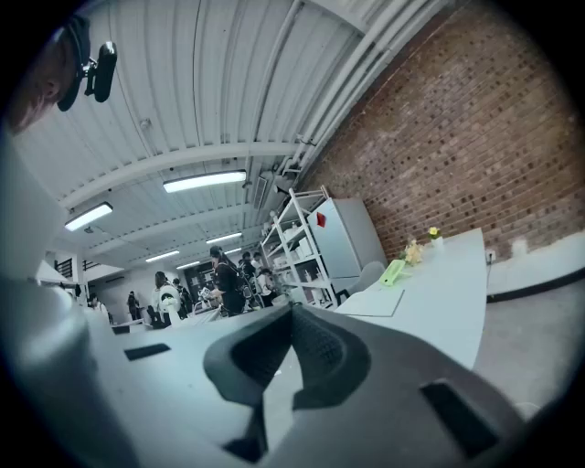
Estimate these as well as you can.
Could you check which is nearer to the camera, the point at (271, 239) or the point at (357, 205)?
[A] the point at (357, 205) [B] the point at (271, 239)
Answer:
A
Could you check which is nearer to the camera, the point at (345, 239) or the notebook at (370, 303)?
[A] the notebook at (370, 303) [B] the point at (345, 239)
Answer:
A
Could you check which is nearer to the camera, the point at (361, 251) or the point at (218, 193)?
[A] the point at (218, 193) [B] the point at (361, 251)
Answer:
B
Could you check which is nearer to the camera, the point at (379, 122) or the point at (276, 239)?
[A] the point at (276, 239) [B] the point at (379, 122)
Answer:
B
